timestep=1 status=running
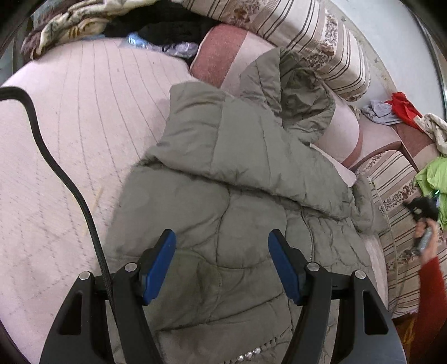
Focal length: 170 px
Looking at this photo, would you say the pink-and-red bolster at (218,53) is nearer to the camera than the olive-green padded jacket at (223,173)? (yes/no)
No.

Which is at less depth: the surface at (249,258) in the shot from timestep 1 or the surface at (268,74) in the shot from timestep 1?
From the camera's viewpoint, the closer of the surface at (249,258) in the shot from timestep 1 and the surface at (268,74) in the shot from timestep 1 is the surface at (249,258) in the shot from timestep 1.

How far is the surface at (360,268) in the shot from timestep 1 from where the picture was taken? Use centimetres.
From the lens, the surface at (360,268) in the shot from timestep 1 is about 26.0 centimetres away.

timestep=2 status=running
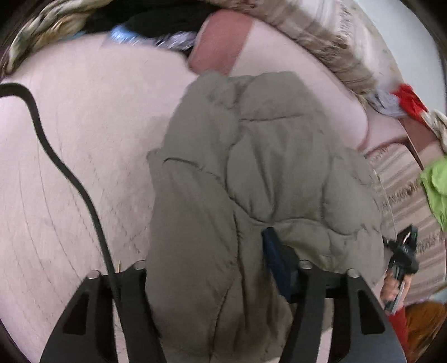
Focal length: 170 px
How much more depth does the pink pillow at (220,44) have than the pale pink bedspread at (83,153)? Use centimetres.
Relative to the pale pink bedspread at (83,153), the pink pillow at (220,44) is further back by 16.3 centimetres.

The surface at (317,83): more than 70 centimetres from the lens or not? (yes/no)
No.

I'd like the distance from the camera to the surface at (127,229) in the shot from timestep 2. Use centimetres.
From the lens, the surface at (127,229) in the shot from timestep 2 is about 14.3 centimetres away.

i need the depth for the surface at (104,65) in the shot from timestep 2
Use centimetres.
The camera sees the surface at (104,65) in the shot from timestep 2 at a depth of 20.4 centimetres.

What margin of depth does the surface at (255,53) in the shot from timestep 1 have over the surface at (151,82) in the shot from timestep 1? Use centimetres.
With the surface at (151,82) in the shot from timestep 1 set to zero depth, the surface at (255,53) in the shot from timestep 1 sits at 9.3 centimetres.

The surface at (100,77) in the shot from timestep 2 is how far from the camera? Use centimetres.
In camera coordinates, the surface at (100,77) in the shot from timestep 2 has a depth of 19.5 centimetres.

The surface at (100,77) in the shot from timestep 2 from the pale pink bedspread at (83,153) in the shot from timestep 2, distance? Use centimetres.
A straight line from the surface at (100,77) in the shot from timestep 2 to the pale pink bedspread at (83,153) in the shot from timestep 2 would be 16.8 centimetres long.

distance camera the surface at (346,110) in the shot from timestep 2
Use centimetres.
Relative to the camera, the surface at (346,110) in the shot from timestep 2 sits at a depth of 45.4 centimetres.

